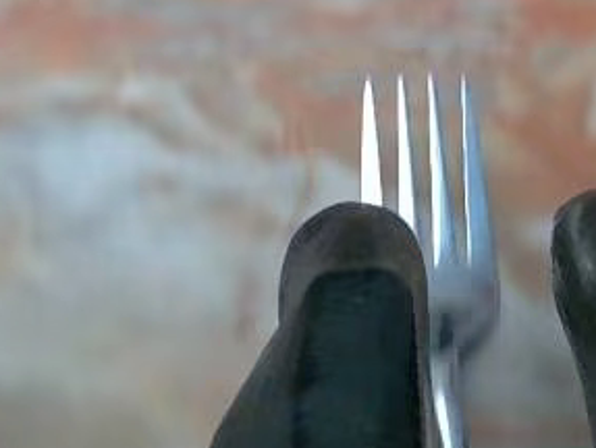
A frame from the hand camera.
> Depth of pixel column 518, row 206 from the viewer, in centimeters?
Pixel column 518, row 206 is at a depth of 16.0 cm.
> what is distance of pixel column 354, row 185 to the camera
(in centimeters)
Pixel column 354, row 185 lies at roughly 16.9 cm from the camera.
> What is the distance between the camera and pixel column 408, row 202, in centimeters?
From where the picture was taken, pixel column 408, row 202 is about 16.3 cm away.
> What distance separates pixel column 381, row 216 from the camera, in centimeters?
In camera coordinates, pixel column 381, row 216 has a depth of 10.8 cm.
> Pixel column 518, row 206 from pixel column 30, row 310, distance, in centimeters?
Pixel column 30, row 310 lies at a distance from pixel column 518, row 206 of about 9.3 cm.
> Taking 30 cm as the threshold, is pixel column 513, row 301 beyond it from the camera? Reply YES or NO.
NO
